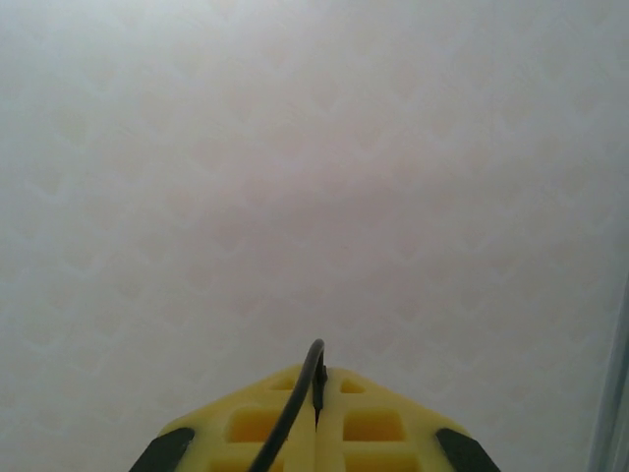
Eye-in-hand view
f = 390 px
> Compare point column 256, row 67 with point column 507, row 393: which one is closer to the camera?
point column 256, row 67
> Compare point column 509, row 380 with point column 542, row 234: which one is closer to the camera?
point column 542, row 234
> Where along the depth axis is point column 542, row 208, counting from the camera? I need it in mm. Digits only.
355
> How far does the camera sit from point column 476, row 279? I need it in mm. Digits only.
378
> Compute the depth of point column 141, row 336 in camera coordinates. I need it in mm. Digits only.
368
